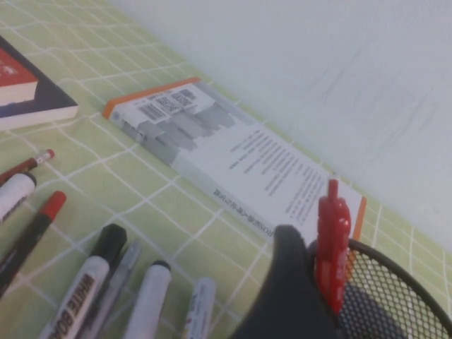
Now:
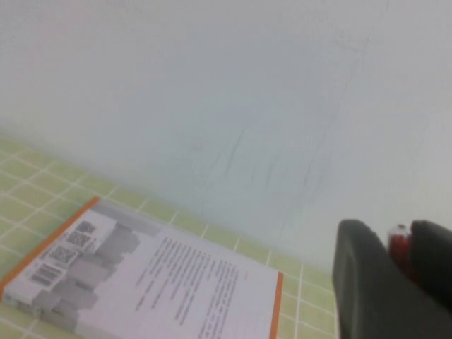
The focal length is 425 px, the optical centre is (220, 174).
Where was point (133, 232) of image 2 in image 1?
[229, 114]
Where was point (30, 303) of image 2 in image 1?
[136, 126]
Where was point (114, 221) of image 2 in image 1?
[213, 100]
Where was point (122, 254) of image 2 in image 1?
[219, 125]
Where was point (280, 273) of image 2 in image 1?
[364, 198]
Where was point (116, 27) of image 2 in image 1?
out of view
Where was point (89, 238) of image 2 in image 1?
[191, 102]
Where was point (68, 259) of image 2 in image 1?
[172, 109]
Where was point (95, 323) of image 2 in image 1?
[193, 162]
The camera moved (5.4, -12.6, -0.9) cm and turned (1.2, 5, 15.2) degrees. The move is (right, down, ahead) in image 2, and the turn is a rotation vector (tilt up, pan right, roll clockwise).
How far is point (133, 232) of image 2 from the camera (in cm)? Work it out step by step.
Same point in image 1: (229, 114)
Lens distortion: small
Corrected for the turn = (229, 114) rotated by (-1.2, -5, -15.2) degrees = (177, 127)
Disparity in y = 127 - 232 = -105 px
Pixels from centre = 127 - 174 = -47 px
Depth = (focal length * move down - pixels from centre * move ahead) / disparity = (425 * (-12.6) - (-47) * (-0.9)) / (-105) = (-5355 - 42.3) / (-105) = -5397.3 / (-105) = 51.4 cm
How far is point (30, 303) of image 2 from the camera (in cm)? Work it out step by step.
Same point in image 1: (136, 126)
Lens distortion: small
Corrected for the turn = (136, 126) rotated by (-1.2, -5, -15.2) degrees = (89, 163)
Disparity in y = 163 - 303 = -140 px
Pixels from centre = 163 - 174 = -11 px
Depth = (focal length * move down - pixels from centre * move ahead) / disparity = (425 * (-12.6) - (-11) * (-0.9)) / (-140) = (-5355 - 9.9) / (-140) = -5364.9 / (-140) = 38.3 cm
